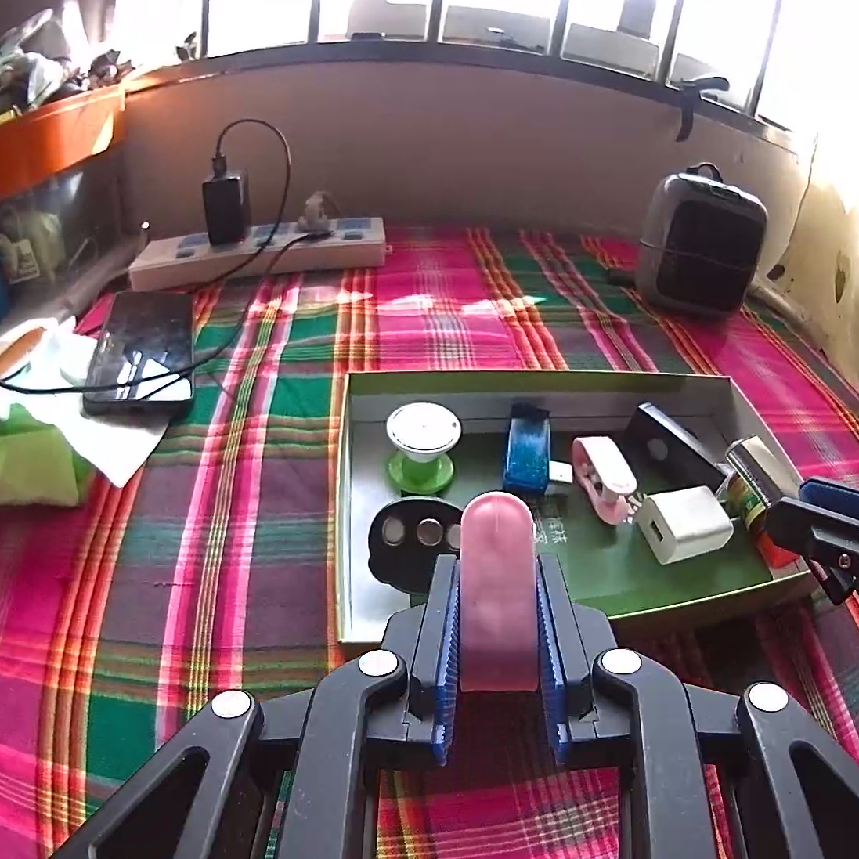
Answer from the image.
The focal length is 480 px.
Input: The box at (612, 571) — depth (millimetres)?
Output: 219 millimetres
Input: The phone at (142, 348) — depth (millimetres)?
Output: 262 millimetres
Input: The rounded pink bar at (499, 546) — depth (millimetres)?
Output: 112 millimetres
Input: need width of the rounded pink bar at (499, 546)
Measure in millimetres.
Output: 17 millimetres
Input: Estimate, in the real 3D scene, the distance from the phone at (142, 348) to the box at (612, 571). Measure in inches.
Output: 12.7 inches
